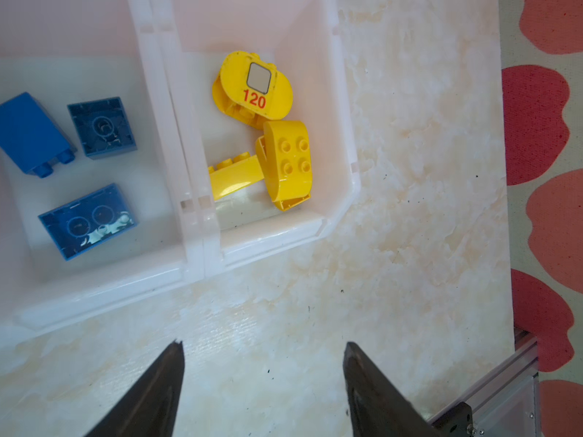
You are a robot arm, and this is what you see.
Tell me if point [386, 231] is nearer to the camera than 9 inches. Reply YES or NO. NO
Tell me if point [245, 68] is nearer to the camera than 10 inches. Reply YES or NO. YES
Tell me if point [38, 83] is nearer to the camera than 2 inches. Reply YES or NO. NO
